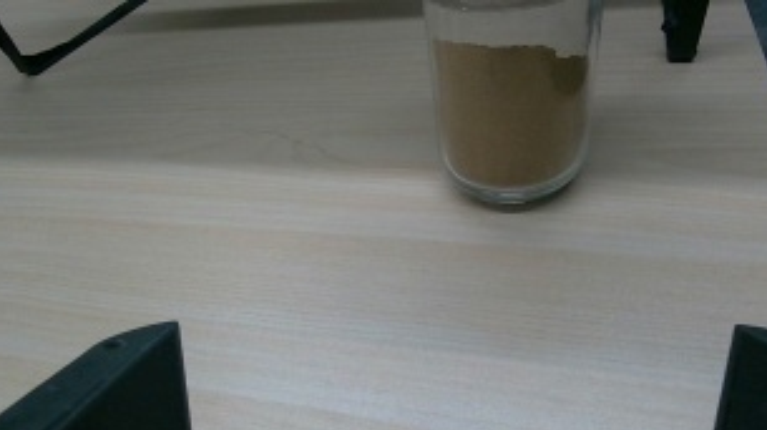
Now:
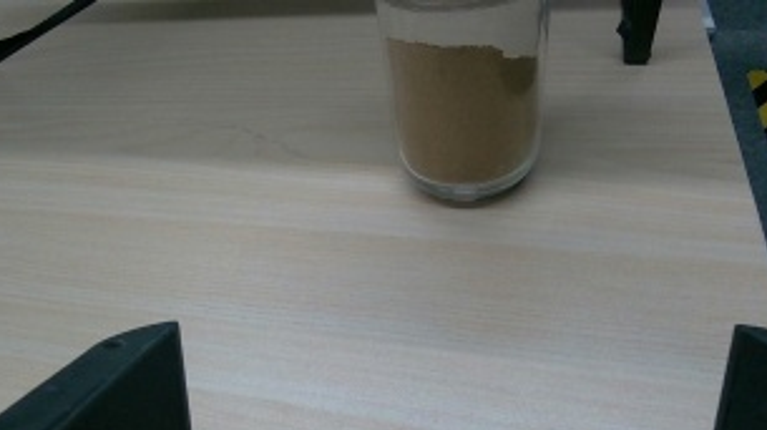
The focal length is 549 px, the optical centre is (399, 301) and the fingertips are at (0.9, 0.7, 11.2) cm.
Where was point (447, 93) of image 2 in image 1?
[496, 94]
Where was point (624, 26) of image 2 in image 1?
[669, 23]
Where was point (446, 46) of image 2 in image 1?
[496, 46]
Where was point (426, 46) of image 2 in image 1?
[475, 47]
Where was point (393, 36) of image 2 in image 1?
[440, 37]
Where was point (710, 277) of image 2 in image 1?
out of view
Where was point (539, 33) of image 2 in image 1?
[590, 32]
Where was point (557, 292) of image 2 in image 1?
[610, 298]
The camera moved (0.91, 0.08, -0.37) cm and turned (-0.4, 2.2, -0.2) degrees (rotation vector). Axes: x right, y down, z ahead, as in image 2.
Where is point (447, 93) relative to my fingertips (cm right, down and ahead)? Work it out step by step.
In image 1: (496, 94)
Lens distortion: small
Corrected for the turn = (496, 94) rotated by (0.4, -2.2, 0.2) degrees = (475, 91)
Disparity in x = 475 − 447 = 28 px
Pixels from centre = 475 − 399 = 76 px
Depth = (focal length × move right − pixels from centre × move ahead) ÷ disparity = (549 × 0.91 − 76 × (-0.37)) ÷ 28 = (499.59 − (-28.12)) ÷ 28 = 527.71 ÷ 28 = 18.8 cm
Right of the camera = (x − centre x) × depth ÷ focal length = (447 − 399) × 18.8 ÷ 549 = 1.6 cm
Down from the camera = (y − centre y) × depth ÷ focal length = (93 − 301) × 18.8 ÷ 549 = -7.1 cm
From the fingertips = (right, down, depth) − fingertips = (1.6, -7.1, 18.8) − (0.9, 0.7, 11.2) = (0.7, -7.8, 7.6) cm
Is that point where the fingertips would close? no
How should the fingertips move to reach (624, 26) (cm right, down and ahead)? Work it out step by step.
In image 1: (669, 23)
Lens distortion: small
Corrected for the turn = (669, 23) rotated by (0.4, -2.2, 0.2) degrees = (645, 24)
Disparity in x = 645 − 624 = 21 px
Pixels from centre = 645 − 399 = 246 px
Depth = (focal length × move right − pixels from centre × move ahead) ÷ disparity = (549 × 0.91 − 246 × (-0.37)) ÷ 21 = (499.59 − (-91.02)) ÷ 21 = 590.61 ÷ 21 = 28.1 cm
Right of the camera ≈ 11.7 cm
Down from the camera ≈ -14.2 cm
From the fingertips = (right, down, depth) − fingertips = (11.7, -14.2, 28.1) − (0.9, 0.7, 11.2) = (10.8, -14.9, 16.9) cm
Is that point where the fingertips would close? no
